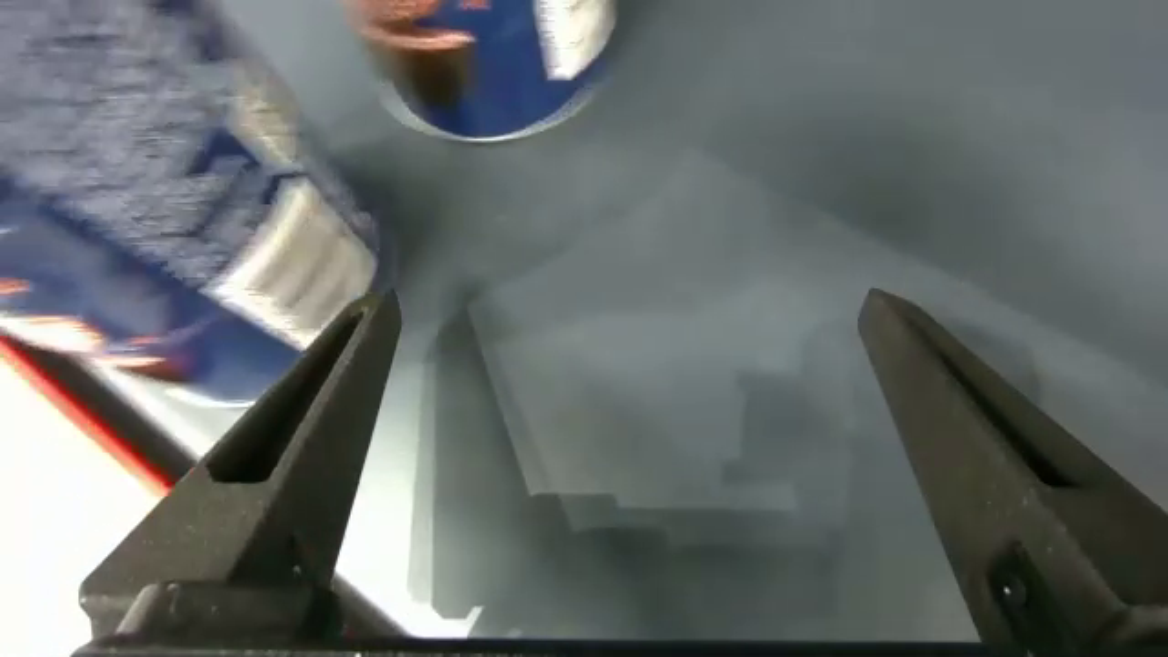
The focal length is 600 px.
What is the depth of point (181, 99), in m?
0.085
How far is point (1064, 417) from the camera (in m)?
0.131
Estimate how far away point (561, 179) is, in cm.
16.3
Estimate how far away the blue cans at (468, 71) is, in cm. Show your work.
Physical size ≈ 5.6 cm
Edges: (380, 71), (597, 71)
Size in the image = 597 − 380 = 217 px
Distance = focal length × physical size / size in the image = 600 × 5.6 / 217 = 15.5 cm
